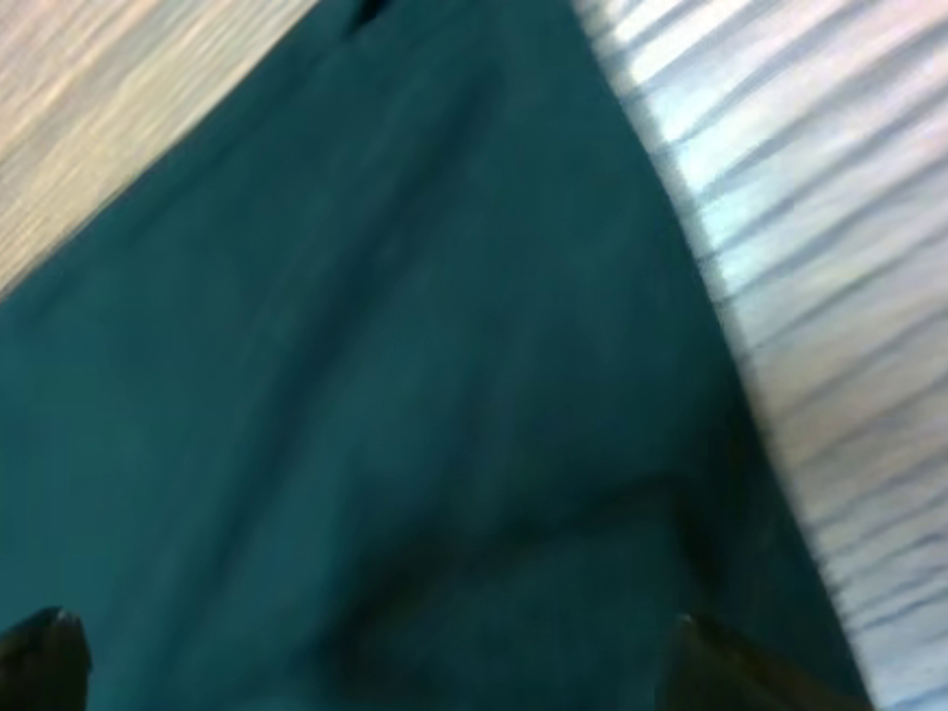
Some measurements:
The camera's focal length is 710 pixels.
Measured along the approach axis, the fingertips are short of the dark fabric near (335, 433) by 7.3 cm.
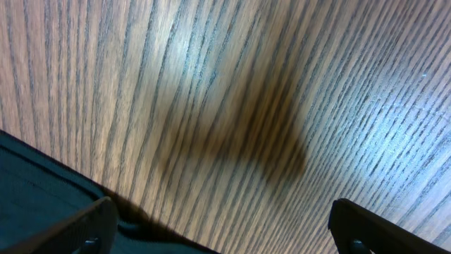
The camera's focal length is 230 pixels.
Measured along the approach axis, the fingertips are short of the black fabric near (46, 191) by 4.4 cm.
